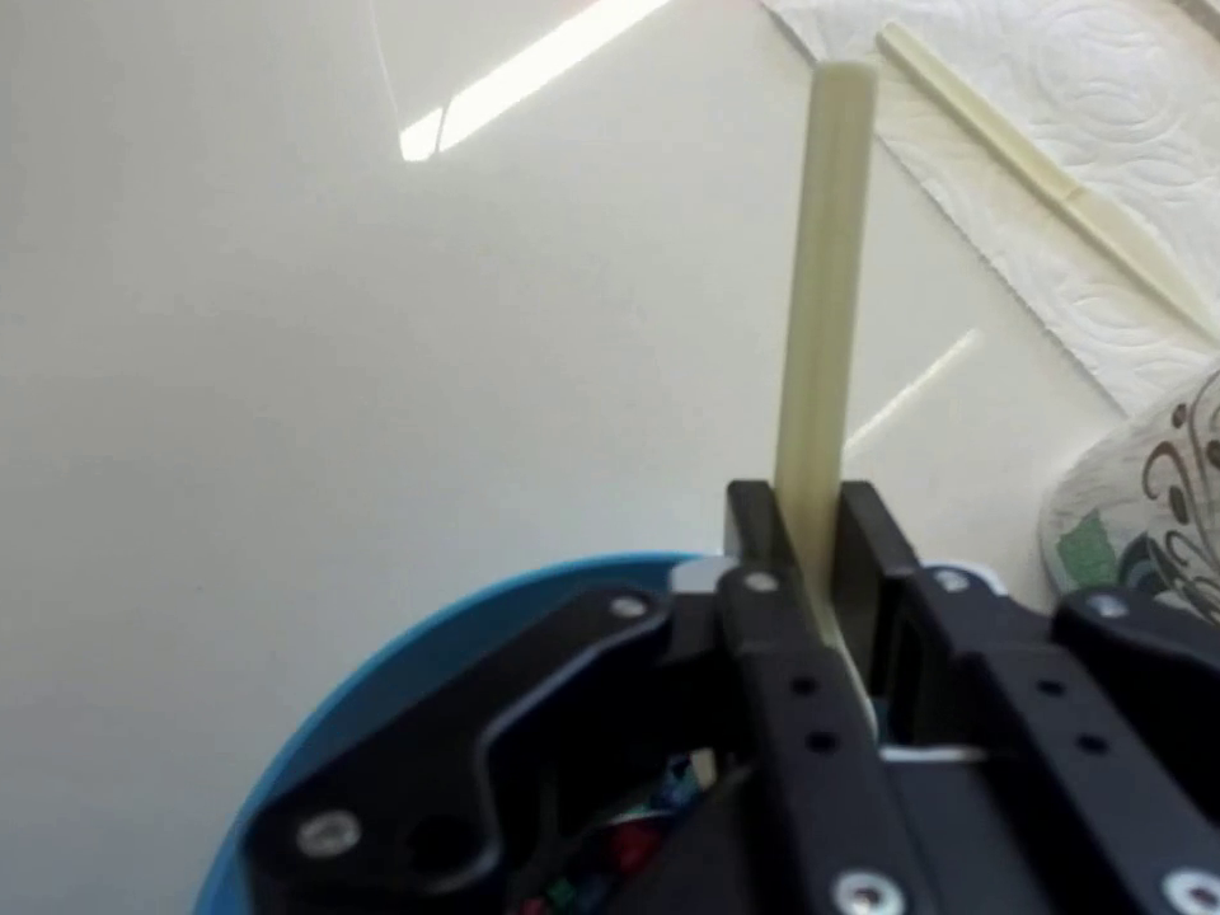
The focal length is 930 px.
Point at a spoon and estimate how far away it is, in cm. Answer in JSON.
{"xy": [824, 280], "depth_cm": 14.9}
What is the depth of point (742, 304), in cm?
28.1
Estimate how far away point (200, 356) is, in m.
0.260
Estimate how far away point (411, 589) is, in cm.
24.9
